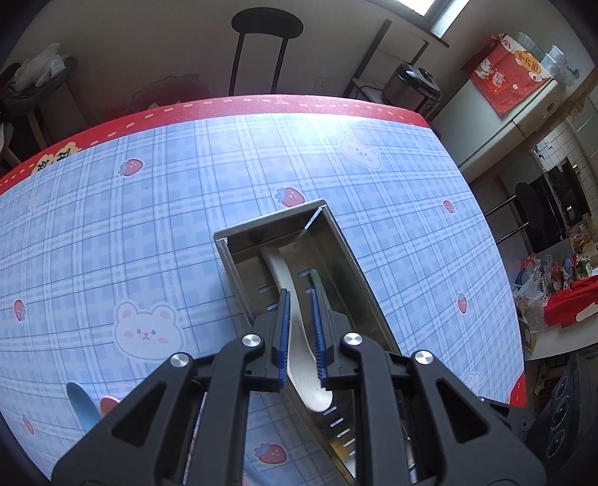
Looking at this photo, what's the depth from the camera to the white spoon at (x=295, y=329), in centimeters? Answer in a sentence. In this image, the depth of the white spoon at (x=295, y=329) is roughly 17.6 cm.
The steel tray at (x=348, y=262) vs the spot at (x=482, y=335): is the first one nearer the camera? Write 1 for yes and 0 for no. 1
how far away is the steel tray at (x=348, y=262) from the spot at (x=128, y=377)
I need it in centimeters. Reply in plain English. Straight-line distance, the spot at (x=128, y=377) to the steel tray at (x=348, y=262): 21.5 cm.
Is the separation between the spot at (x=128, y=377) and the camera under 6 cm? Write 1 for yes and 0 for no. 0
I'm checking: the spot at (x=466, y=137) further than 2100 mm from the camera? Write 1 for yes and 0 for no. 0
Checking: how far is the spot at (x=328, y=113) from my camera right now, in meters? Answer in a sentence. In camera coordinates, the spot at (x=328, y=113) has a depth of 0.316 m.
